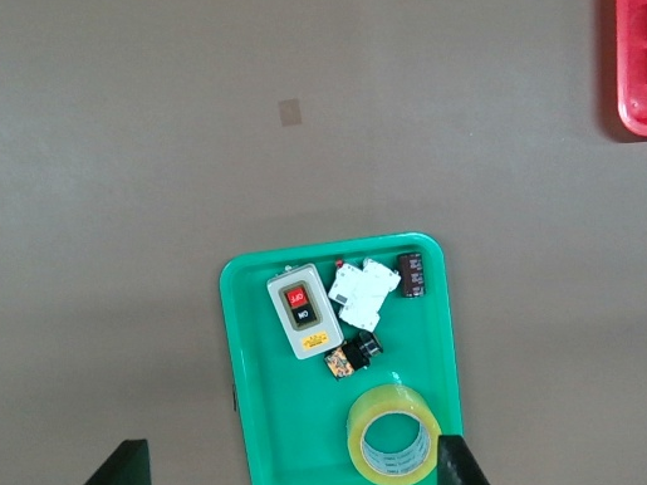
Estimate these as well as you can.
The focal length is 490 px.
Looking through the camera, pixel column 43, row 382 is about 61 cm away.
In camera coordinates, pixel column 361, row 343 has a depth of 57 cm.
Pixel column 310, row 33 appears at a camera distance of 57 cm.
